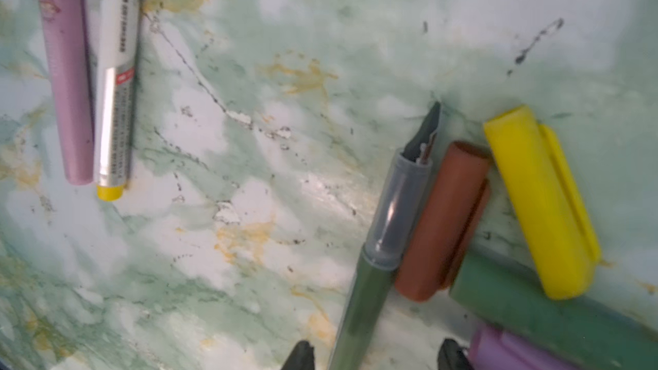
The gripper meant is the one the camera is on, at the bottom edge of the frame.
For the fingertips to be even with the dark green pen at (365,289), the arm must advance 1.3 centimetres.
Relative to where the jaws point in the wrist view, the dark green pen at (365,289) is 1.1 centimetres up.
